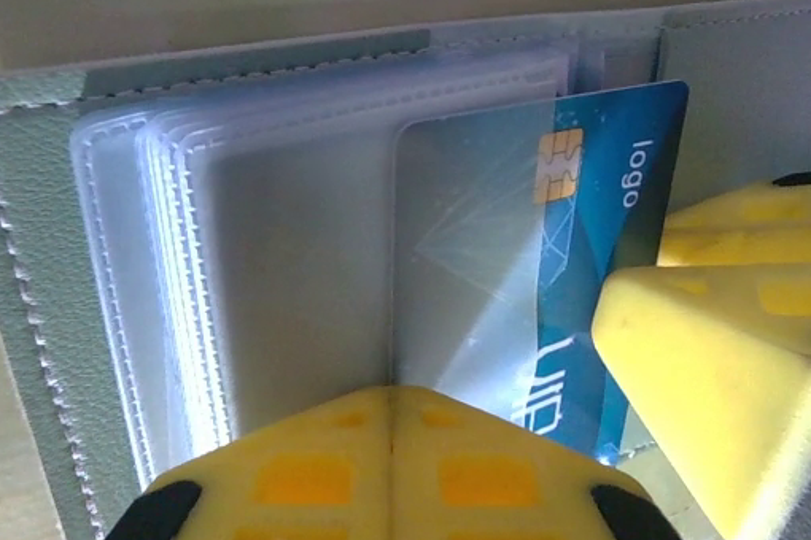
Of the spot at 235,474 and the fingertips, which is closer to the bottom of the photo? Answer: the spot at 235,474
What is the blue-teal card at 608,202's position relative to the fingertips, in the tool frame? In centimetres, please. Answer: right: 3.5, then up: 2.1, then forward: 1.9
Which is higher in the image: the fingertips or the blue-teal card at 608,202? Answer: the blue-teal card at 608,202
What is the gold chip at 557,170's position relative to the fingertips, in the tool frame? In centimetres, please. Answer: right: 2.4, then up: 2.9, then forward: 1.4
